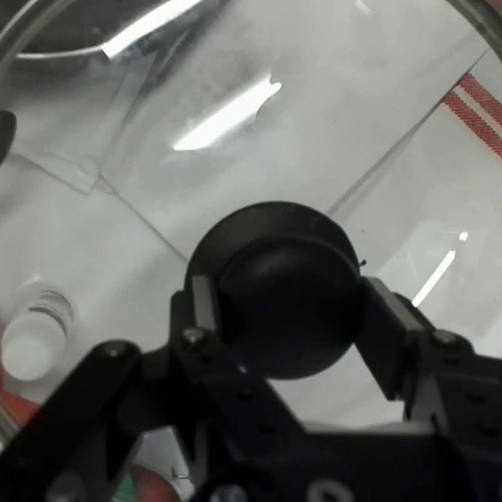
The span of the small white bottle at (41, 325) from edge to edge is 4 centimeters.
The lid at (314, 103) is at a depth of 34 centimeters.
